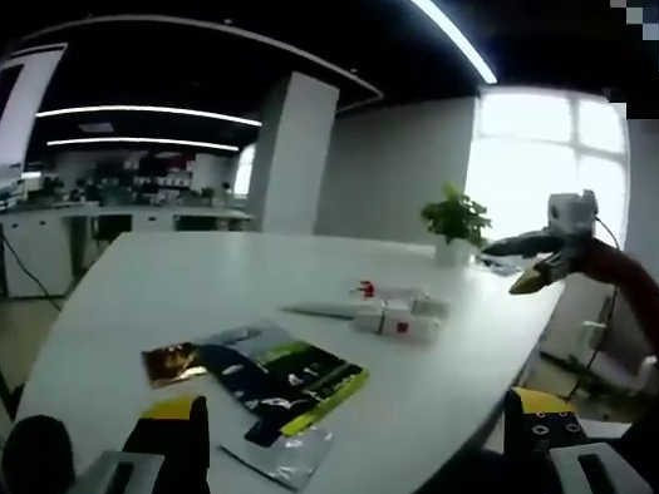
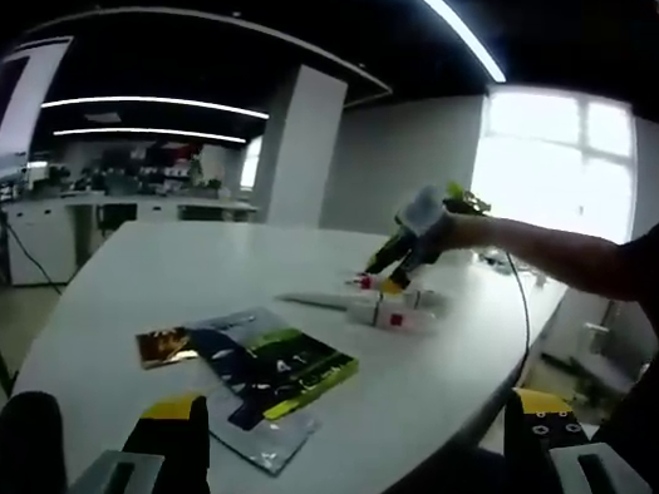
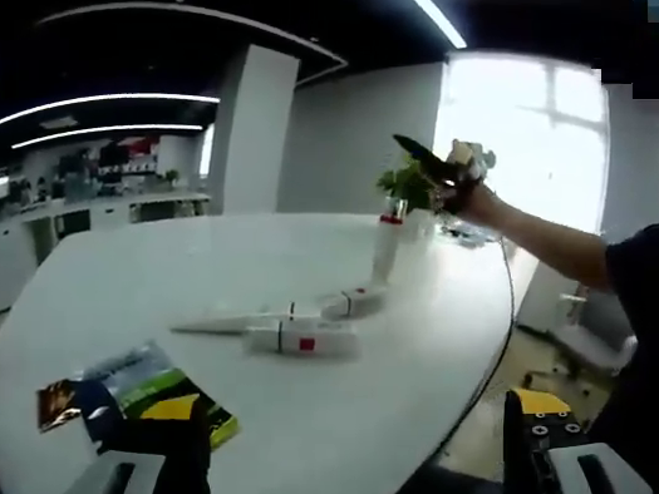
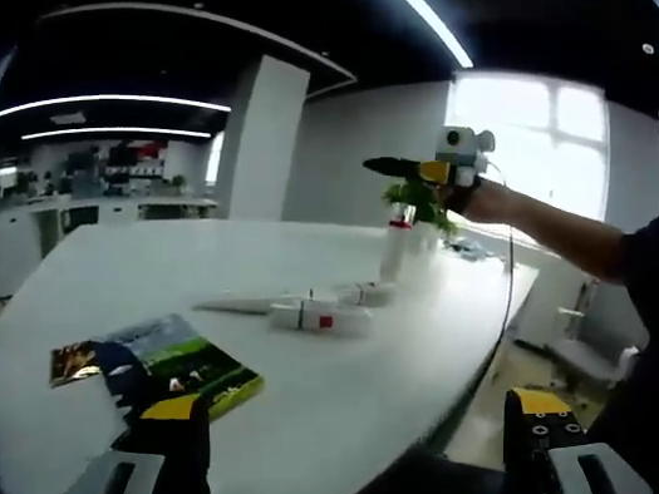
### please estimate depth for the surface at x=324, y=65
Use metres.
about 2.92 m

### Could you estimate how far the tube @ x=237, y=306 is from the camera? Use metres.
about 0.33 m

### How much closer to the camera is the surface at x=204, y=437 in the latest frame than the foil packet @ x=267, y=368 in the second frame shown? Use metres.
0.15 m

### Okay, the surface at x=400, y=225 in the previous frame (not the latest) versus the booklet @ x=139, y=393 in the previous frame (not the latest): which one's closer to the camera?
the booklet @ x=139, y=393 in the previous frame (not the latest)

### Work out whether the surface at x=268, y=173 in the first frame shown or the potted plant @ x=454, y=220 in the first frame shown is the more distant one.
the surface at x=268, y=173 in the first frame shown

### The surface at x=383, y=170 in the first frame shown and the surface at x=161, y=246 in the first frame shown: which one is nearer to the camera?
the surface at x=161, y=246 in the first frame shown

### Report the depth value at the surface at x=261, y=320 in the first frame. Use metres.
about 0.34 m

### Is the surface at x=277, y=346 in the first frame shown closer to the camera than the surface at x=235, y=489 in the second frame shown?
nope

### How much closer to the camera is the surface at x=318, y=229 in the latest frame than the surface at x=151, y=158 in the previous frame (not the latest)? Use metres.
3.11 m

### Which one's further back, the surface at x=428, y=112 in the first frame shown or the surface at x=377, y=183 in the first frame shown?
the surface at x=377, y=183 in the first frame shown

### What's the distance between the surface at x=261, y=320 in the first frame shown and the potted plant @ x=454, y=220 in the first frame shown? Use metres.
about 1.04 m

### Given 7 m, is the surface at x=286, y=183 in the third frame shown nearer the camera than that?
yep

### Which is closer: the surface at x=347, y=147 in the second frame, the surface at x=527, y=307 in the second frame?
the surface at x=527, y=307 in the second frame

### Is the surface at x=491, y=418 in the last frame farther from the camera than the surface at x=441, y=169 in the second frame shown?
nope

